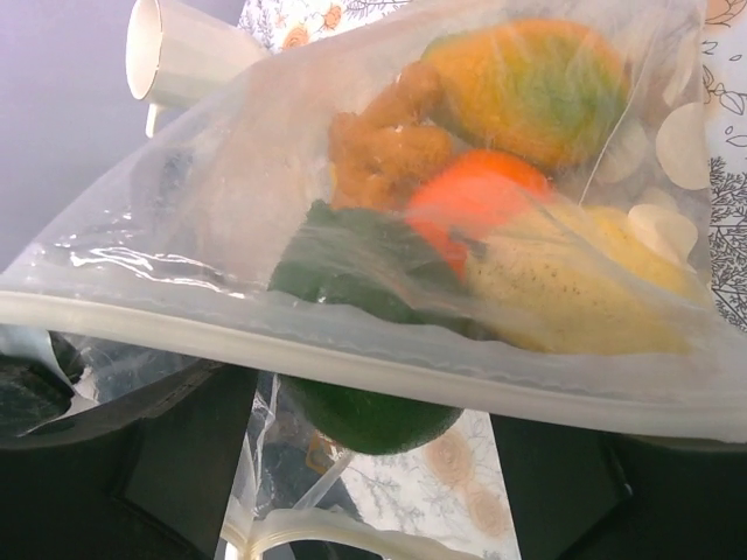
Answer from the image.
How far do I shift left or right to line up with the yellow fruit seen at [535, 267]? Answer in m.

0.052 m to the right

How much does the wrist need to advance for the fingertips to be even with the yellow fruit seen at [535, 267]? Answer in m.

0.017 m

